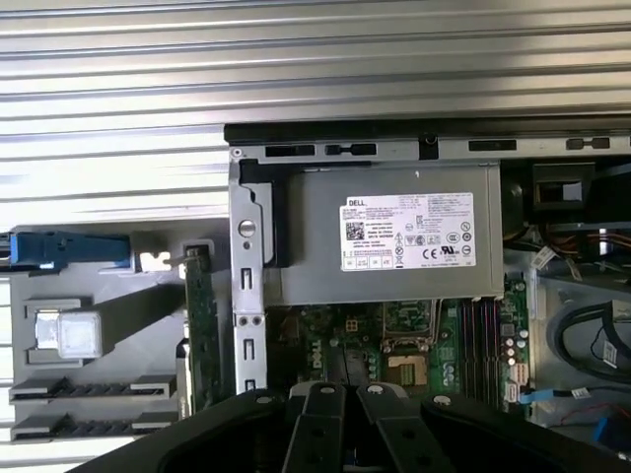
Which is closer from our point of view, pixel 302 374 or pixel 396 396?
pixel 396 396

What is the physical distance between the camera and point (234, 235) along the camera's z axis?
20.8 centimetres

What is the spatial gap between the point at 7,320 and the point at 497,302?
46.9 cm

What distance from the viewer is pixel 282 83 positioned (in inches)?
14.88

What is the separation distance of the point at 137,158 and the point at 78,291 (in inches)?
5.50

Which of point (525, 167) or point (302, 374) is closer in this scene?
point (525, 167)

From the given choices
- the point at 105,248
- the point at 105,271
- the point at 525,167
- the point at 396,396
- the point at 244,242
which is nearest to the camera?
the point at 396,396

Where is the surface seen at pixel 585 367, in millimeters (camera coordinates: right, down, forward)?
(263, 123, 376)

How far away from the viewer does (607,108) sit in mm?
374

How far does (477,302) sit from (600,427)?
0.506ft

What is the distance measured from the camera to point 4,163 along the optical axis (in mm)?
378

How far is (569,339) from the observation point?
38.3cm

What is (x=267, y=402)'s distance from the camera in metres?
0.104

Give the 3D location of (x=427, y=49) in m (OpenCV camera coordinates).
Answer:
(0.108, -0.187, 0.377)

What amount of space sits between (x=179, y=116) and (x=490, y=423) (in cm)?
37.2

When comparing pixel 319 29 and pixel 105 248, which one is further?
pixel 319 29

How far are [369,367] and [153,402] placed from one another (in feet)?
0.683

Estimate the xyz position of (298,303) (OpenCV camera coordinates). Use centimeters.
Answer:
(-1.0, 3.5, 22.3)

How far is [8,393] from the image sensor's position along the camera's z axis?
37.8 centimetres

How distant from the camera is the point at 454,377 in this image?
1.205 ft

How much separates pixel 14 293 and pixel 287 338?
266mm

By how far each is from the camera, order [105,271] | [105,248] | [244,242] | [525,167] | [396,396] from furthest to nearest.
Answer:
[105,271] > [105,248] > [525,167] > [244,242] > [396,396]

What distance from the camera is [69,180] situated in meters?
0.378
